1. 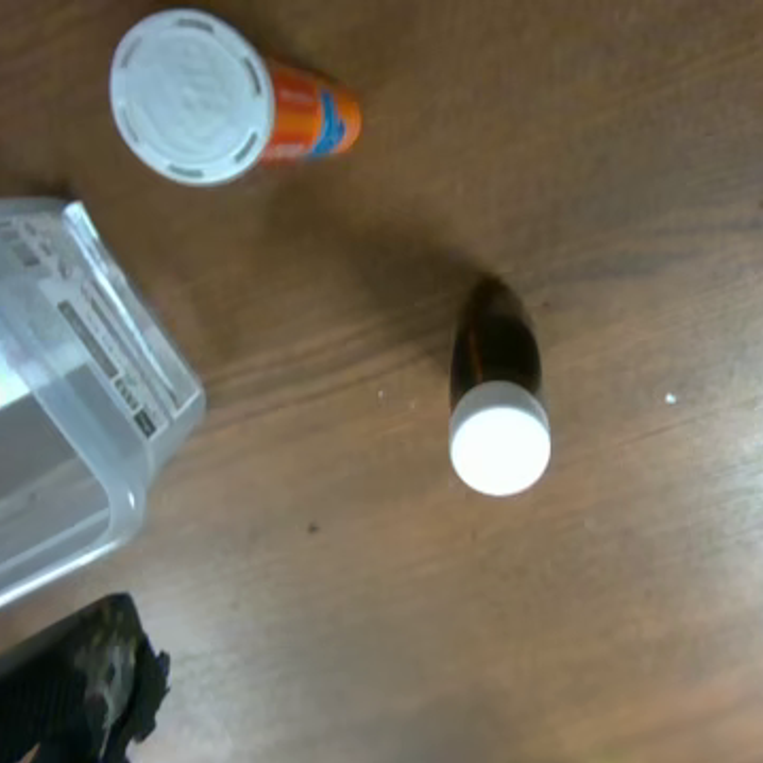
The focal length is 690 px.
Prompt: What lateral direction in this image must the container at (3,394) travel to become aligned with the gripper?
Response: right

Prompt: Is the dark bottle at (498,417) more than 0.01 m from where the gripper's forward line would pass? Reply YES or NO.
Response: YES

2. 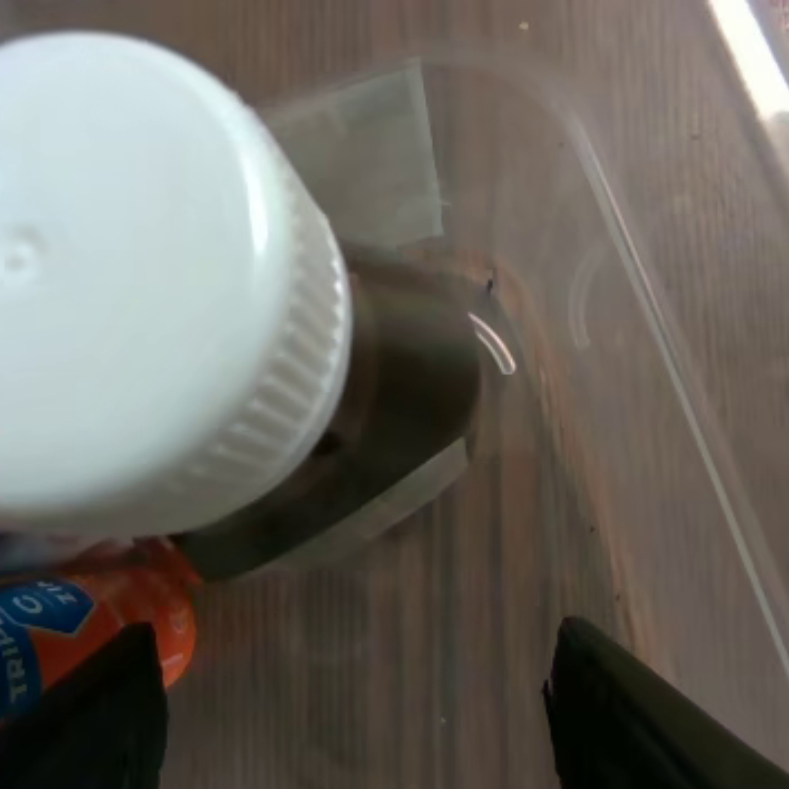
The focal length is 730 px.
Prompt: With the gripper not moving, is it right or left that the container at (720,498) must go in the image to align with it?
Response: left

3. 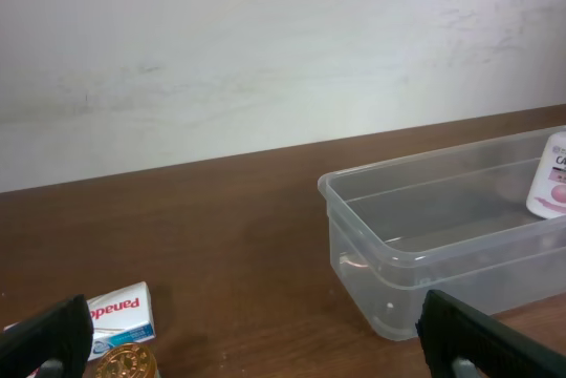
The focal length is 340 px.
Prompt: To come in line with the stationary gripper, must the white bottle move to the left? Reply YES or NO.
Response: YES

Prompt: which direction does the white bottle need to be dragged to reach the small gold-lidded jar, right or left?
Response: left

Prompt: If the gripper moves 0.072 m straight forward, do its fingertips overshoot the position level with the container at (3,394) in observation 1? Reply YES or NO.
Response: NO

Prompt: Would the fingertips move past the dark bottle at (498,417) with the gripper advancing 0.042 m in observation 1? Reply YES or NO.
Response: NO

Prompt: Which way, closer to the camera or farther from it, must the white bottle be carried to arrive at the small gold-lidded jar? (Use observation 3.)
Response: closer

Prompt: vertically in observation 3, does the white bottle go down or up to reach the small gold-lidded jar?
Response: down

